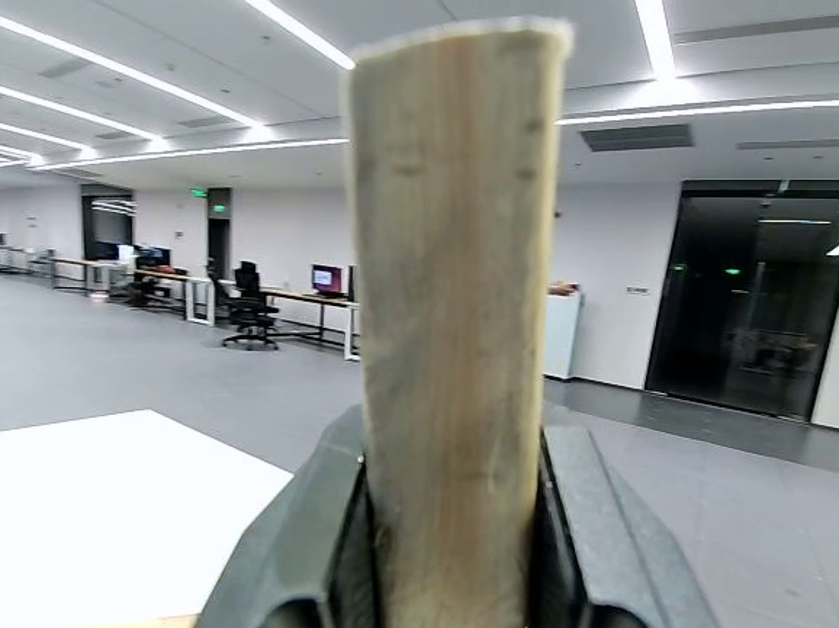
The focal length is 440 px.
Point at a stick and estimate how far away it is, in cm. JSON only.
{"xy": [456, 108], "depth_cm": 4.9}
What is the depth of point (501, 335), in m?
0.057
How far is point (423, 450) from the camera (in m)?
0.061
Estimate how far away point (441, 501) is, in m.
0.062
